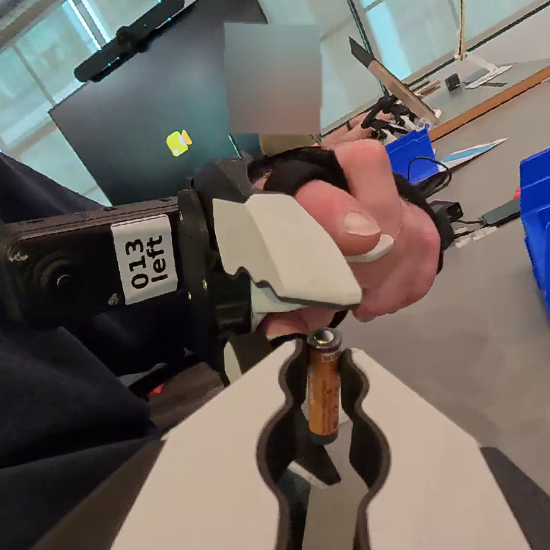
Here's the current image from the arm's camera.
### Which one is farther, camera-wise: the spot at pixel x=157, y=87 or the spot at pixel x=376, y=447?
The spot at pixel x=157, y=87 is farther.

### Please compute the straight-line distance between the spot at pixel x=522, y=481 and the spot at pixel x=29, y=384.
Just about 28.7cm.

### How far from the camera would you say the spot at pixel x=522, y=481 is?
Approximately 7.6cm.

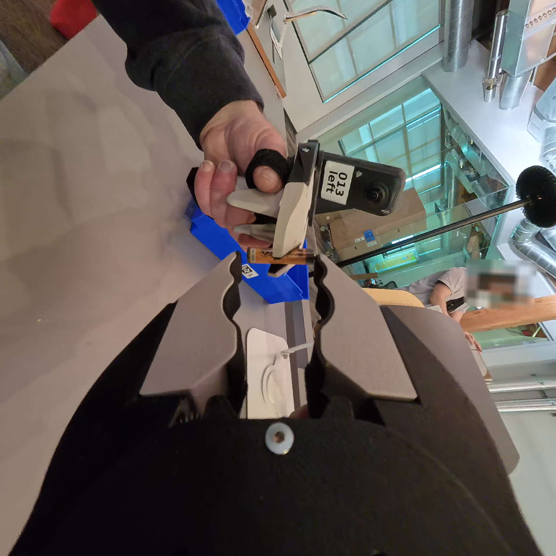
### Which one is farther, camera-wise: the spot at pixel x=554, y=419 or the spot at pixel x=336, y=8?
The spot at pixel x=336, y=8 is farther.

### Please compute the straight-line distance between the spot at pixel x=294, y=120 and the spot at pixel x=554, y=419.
Just about 623.4cm.

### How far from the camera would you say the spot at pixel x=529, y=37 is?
Approximately 236.1cm.

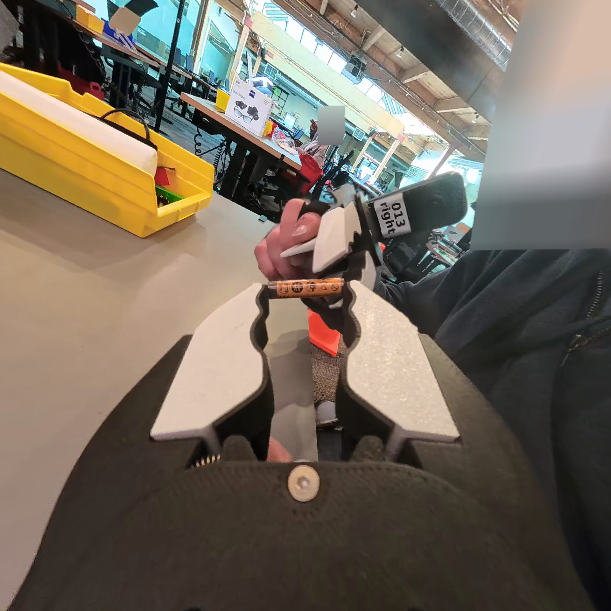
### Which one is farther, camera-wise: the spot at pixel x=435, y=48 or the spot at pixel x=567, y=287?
The spot at pixel x=435, y=48 is farther.

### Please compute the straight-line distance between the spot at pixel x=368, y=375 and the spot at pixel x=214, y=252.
Just about 45.1cm.

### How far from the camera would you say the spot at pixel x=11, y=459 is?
Approximately 16.0cm.

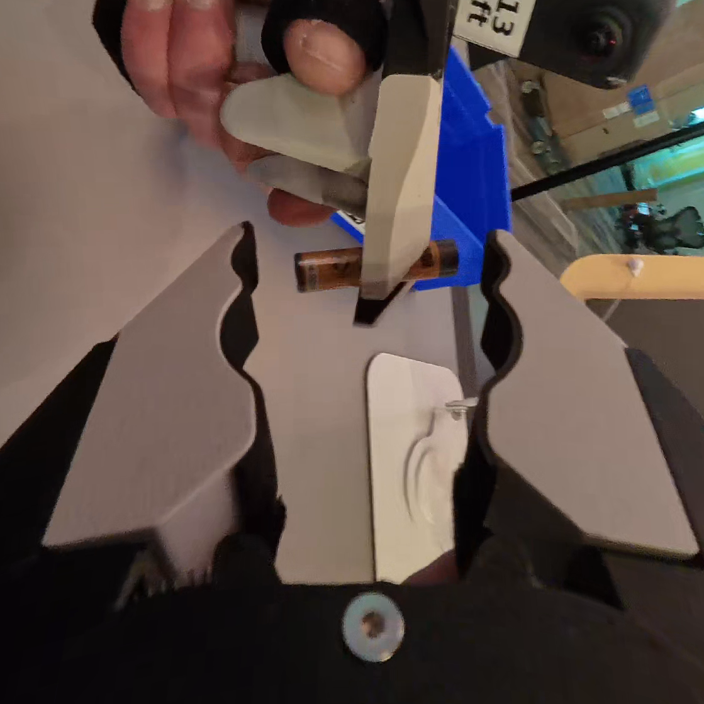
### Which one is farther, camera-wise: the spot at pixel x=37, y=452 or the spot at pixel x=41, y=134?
The spot at pixel x=41, y=134 is farther.

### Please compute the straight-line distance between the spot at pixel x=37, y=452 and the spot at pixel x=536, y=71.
Just about 466.5cm.

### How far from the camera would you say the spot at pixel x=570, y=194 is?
Approximately 439.9cm.

